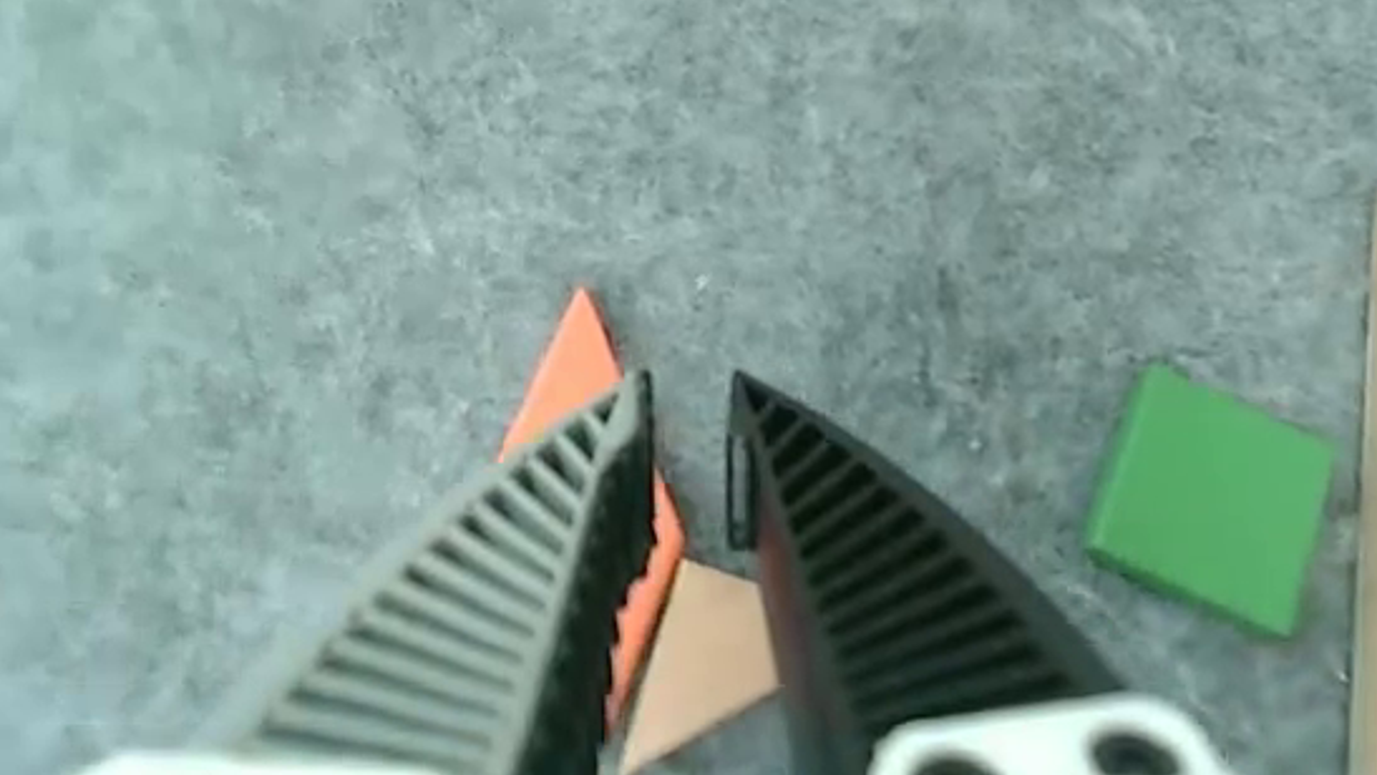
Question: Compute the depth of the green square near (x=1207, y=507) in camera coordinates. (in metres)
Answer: roughly 0.194 metres

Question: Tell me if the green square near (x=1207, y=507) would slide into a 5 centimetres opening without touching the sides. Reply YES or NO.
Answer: YES

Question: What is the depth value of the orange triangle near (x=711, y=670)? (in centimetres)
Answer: roughly 18.0 centimetres

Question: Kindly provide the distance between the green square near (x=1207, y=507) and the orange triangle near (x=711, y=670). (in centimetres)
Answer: roughly 8.7 centimetres

